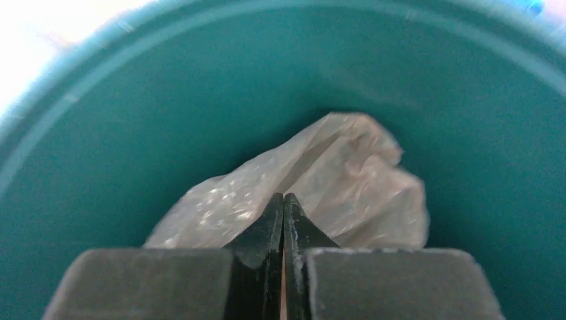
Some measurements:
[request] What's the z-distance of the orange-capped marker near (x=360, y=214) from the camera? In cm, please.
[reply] not in frame
